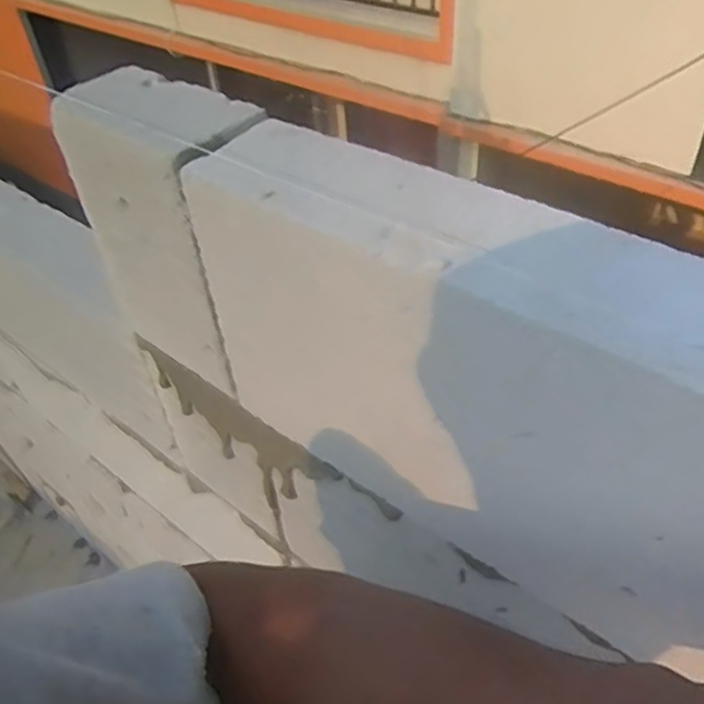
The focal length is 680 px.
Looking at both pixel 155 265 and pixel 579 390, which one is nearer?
pixel 579 390

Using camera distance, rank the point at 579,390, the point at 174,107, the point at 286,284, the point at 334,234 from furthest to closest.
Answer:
the point at 174,107 > the point at 286,284 > the point at 334,234 > the point at 579,390

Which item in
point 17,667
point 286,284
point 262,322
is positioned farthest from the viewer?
point 262,322

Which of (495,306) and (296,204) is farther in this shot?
(296,204)

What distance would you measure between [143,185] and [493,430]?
0.851ft

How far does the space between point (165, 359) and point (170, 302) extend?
9.0 centimetres

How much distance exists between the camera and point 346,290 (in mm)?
337

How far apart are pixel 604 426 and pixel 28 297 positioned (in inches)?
27.03

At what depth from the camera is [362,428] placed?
40.6 centimetres

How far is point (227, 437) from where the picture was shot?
570mm

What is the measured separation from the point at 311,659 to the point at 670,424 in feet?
0.55

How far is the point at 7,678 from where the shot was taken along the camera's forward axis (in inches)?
9.02

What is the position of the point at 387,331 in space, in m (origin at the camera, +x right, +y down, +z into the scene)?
(0.017, -0.010, 0.335)

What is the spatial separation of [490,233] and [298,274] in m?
0.10

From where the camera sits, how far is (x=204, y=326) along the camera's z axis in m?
0.48

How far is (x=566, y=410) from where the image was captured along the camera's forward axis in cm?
28.4

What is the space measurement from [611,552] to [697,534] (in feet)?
0.17

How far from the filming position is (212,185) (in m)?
0.36

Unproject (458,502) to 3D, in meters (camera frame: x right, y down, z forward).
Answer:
(0.060, 0.084, 0.381)

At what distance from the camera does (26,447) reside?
1390 millimetres

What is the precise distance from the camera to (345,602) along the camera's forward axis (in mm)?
284

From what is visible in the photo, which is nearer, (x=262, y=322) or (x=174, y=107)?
(x=262, y=322)

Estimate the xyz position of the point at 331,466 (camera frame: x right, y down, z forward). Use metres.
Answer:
(-0.014, 0.079, 0.470)
